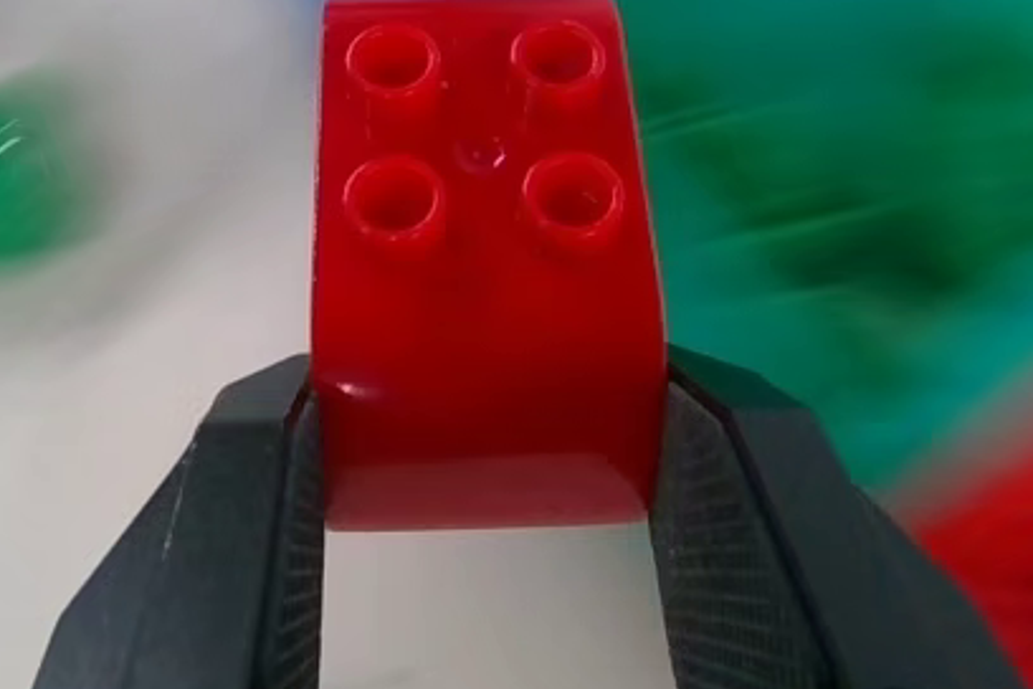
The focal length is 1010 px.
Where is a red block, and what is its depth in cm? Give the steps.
Location: (487, 257)
Opposite edges: (312, 263), (657, 256)
Apparent size = sqrt((657 - 312)^2 + (263 - 256)^2) = 345 px
Physical size ≈ 3.1 cm
Depth = focal length * physical size / apparent size = 1010 * 3.1 / 345 = 9.1 cm
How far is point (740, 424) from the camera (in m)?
0.07
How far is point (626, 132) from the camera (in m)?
0.10
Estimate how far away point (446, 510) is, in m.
0.10
